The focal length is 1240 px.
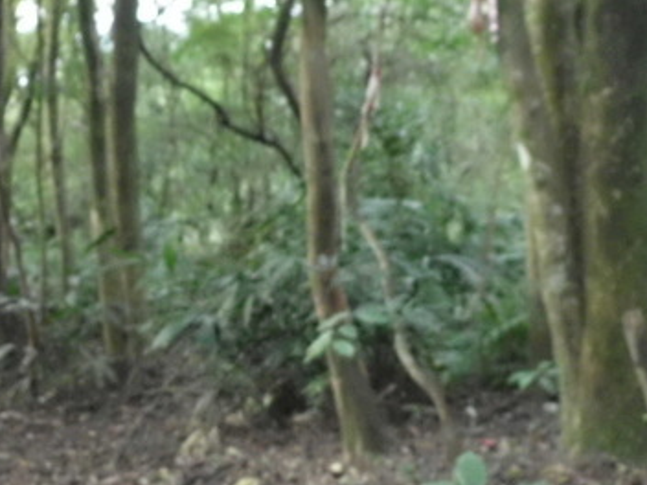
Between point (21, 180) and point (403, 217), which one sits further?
point (21, 180)

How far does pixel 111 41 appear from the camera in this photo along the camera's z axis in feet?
29.2

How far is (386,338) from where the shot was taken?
7.51 metres

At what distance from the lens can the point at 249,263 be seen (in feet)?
26.5

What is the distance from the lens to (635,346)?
5.13 m

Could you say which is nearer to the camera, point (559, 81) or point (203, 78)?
point (559, 81)

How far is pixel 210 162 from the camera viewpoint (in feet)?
39.3

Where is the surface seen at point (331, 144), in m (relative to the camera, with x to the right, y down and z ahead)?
(0.04, -0.50, 6.41)

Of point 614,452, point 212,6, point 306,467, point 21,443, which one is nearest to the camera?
point 614,452

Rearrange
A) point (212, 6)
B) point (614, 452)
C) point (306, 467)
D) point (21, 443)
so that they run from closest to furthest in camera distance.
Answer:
point (614, 452) < point (306, 467) < point (21, 443) < point (212, 6)

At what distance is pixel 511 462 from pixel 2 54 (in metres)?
6.05

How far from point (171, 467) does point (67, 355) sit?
212cm

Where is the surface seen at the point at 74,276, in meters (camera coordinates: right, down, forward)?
(-1.92, 0.26, 9.49)

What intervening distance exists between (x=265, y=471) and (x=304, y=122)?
202 centimetres

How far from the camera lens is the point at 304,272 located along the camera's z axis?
7583 millimetres

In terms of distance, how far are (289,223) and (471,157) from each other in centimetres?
211

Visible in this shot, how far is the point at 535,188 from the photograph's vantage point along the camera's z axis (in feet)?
19.4

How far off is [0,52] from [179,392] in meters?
3.26

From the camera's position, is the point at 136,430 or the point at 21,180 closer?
the point at 136,430

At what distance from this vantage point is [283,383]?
7697mm

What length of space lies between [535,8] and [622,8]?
3.49 feet

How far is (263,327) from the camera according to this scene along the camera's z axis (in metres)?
7.69

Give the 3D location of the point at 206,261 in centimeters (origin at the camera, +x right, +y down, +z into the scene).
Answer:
(-81, 13, 856)
